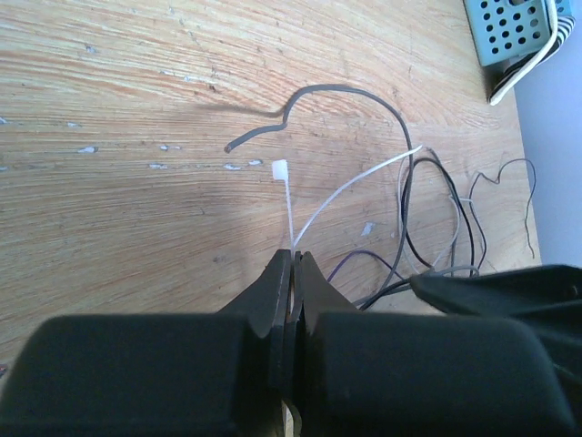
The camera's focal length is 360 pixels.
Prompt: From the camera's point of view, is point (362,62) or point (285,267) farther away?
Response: Point (362,62)

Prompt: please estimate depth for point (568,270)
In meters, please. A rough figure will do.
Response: 0.16 meters

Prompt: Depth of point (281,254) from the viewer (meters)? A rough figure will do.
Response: 0.14 meters

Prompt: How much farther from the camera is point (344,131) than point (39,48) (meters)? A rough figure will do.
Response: 0.12 meters

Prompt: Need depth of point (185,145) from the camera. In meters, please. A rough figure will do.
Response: 0.16 meters

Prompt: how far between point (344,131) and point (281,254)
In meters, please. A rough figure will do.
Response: 0.14 meters

